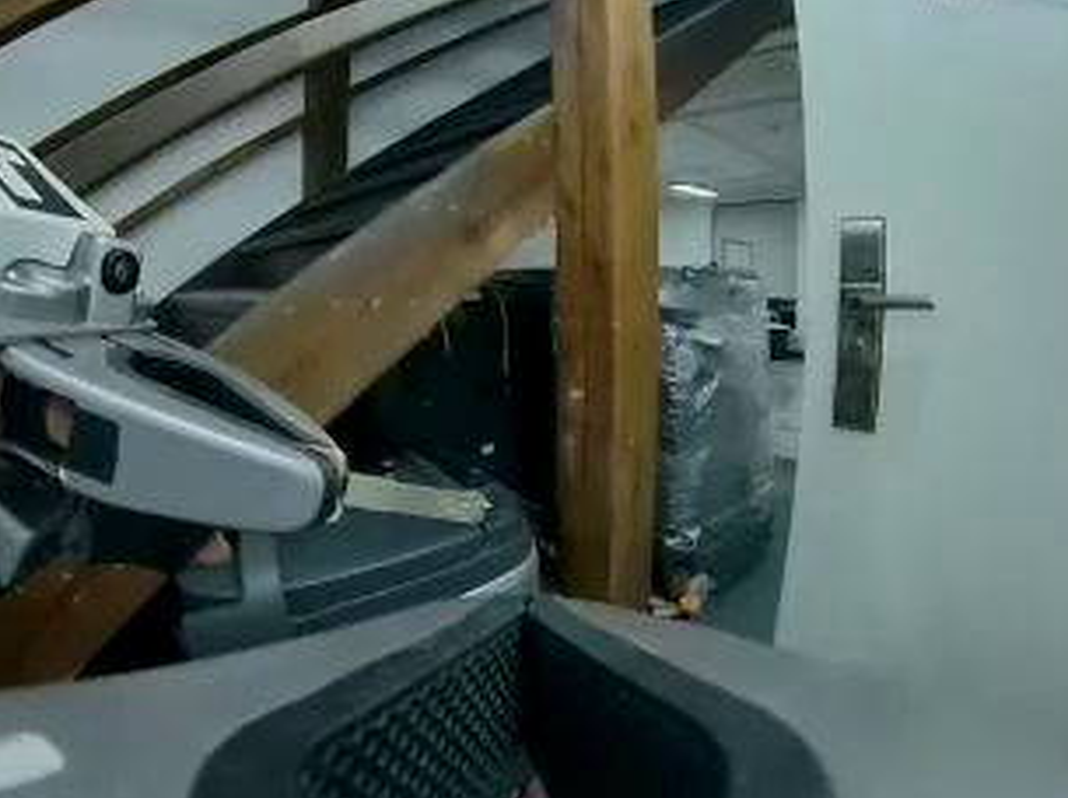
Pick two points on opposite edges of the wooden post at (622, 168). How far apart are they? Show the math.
Physical span ≈ 20.4 cm
Opposite edges: (559, 170), (661, 168)
Apparent span = √((661 - 559)² + (170 - 168)²) = 102 px
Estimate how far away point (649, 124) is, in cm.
101.4
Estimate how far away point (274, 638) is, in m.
0.59
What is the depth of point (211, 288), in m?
1.67
